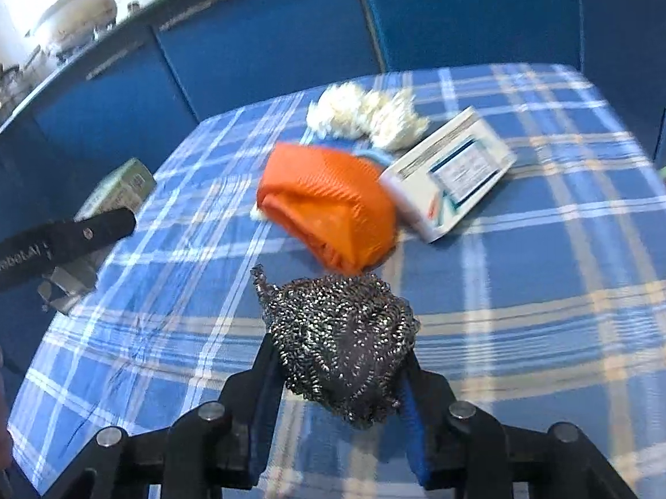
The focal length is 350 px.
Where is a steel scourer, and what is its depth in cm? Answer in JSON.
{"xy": [341, 333], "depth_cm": 9.7}
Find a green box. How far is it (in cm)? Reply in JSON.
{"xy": [121, 187], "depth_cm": 17.9}
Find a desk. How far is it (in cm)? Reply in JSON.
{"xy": [541, 277], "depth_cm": 16.6}
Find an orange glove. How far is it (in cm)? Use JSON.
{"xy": [328, 206], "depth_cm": 19.2}
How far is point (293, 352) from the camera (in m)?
0.101
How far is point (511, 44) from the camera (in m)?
0.556
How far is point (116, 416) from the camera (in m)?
0.186
